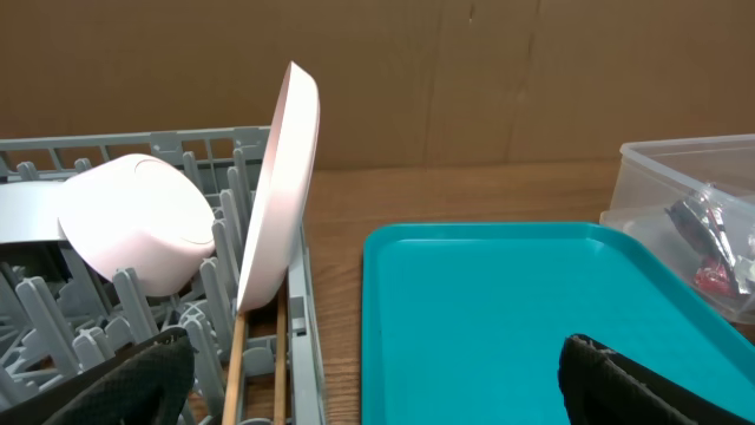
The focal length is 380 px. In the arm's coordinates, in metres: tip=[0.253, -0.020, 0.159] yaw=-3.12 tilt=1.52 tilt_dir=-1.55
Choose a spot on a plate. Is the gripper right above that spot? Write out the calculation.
Plate: pixel (284, 190)
Where the gripper would land: below the image
Error right in the image ≈ -0.049 m
Error up in the image ≈ 0.119 m
Image right, in the arm's axes = (cos(yaw), sin(yaw)) = (cos(-3.12), sin(-3.12)) = (-1.000, -0.022)
Image up, in the arm's axes = (-sin(yaw), cos(yaw)) = (0.022, -1.000)
Move = error right × image right + error up × image up = -0.049 × (-1.000, -0.022) + 0.119 × (0.022, -1.000) = (0.052, -0.118) m
Target = tip + move = (0.253, -0.020) + (0.052, -0.118) = (0.305, -0.138) m
Length of the move = √(0.052² + (-0.118)²) = 0.129 m
Lined up (within 0.02 m)? 0.129 ≥ 0.02, so no
